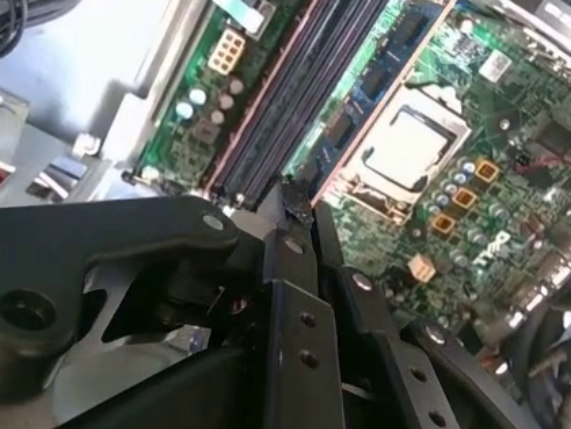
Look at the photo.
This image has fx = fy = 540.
- What's the depth to pixel (364, 228), in centimetres? Roughly is fine. Tell me briefly.
- The depth of pixel (364, 228) is 31 centimetres.
- Please give distance of pixel (388, 401) from pixel (209, 155). Give it in centimetres. Roughly is fine. Tell me briefly.
- The Euclidean distance from pixel (388, 401) to pixel (209, 155) measures 22 centimetres.
- Using depth, how far is pixel (410, 91) from pixel (130, 311), in centimetres? Roughly is fine. Tell me briefly.
- The distance from pixel (410, 91) to pixel (130, 311) is 21 centimetres.
- is pixel (410, 91) further away than 49 centimetres from cam
Answer yes or no.
- no
- How far from the camera would you say pixel (26, 363) is, in centimetres? Roughly is fine. Tell me briefly.
- The image puts pixel (26, 363) at a depth of 6 centimetres.
